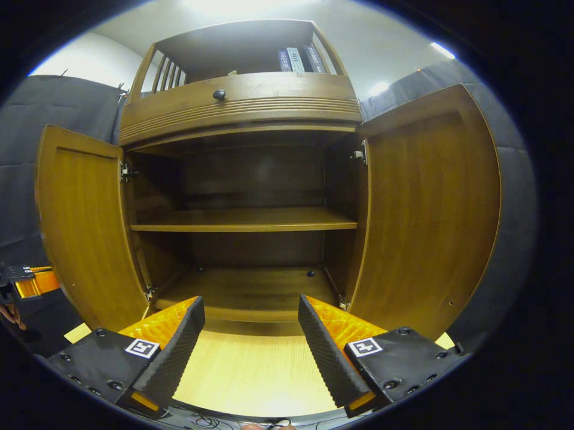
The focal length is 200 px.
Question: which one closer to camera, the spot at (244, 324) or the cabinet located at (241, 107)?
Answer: the cabinet located at (241, 107)

